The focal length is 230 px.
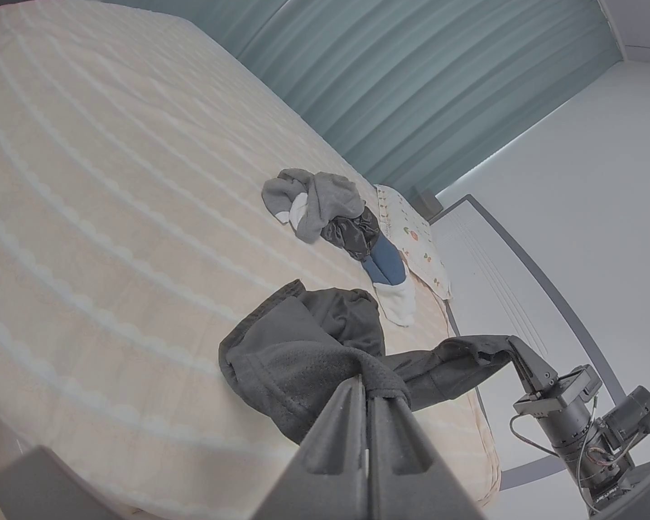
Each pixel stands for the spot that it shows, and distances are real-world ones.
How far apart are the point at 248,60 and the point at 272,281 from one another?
5.346 feet

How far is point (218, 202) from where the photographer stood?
0.393 m

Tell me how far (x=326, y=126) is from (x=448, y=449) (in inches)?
68.33

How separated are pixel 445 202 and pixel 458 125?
56.5 cm

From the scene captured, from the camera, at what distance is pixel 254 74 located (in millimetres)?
1288

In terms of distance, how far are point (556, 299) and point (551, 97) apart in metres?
1.633

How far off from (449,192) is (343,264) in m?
1.392

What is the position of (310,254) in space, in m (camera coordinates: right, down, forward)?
(-0.030, -0.011, 0.505)

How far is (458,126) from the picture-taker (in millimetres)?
1322

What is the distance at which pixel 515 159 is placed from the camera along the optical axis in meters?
1.153

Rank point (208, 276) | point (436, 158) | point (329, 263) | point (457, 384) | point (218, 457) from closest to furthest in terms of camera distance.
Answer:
point (218, 457) < point (457, 384) < point (208, 276) < point (329, 263) < point (436, 158)

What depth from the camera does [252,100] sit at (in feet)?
2.615

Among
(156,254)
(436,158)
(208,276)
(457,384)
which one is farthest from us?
(436,158)

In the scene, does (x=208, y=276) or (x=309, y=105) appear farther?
(x=309, y=105)

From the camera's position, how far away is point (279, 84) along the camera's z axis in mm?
1321

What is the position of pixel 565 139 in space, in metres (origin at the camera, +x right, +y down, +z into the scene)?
(1.430, -0.765, 0.864)

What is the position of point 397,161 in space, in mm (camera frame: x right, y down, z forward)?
(510, -715, 1562)

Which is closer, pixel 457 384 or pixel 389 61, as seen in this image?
pixel 457 384

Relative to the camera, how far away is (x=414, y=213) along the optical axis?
1.304m

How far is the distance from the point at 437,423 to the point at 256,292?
500 millimetres

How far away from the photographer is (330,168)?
978 millimetres

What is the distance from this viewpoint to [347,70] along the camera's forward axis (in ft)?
4.024

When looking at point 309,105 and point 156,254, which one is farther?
point 309,105
